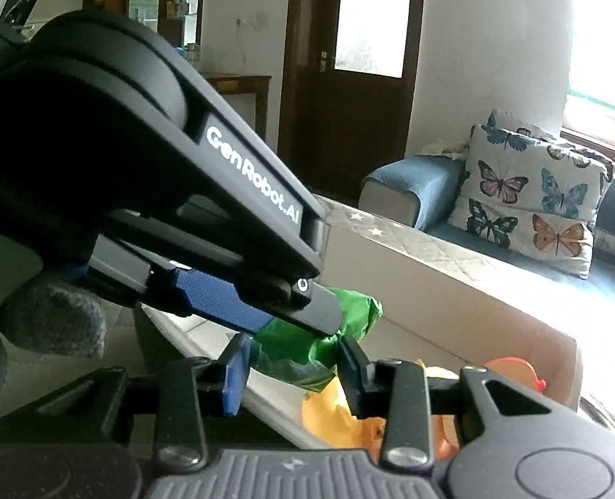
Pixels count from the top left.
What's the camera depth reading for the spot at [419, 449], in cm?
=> Depth: 5.9 centimetres.
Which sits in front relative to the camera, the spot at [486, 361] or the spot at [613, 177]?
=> Pretty sure it's the spot at [486, 361].
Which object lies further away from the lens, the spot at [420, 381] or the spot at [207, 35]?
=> The spot at [207, 35], by depth.
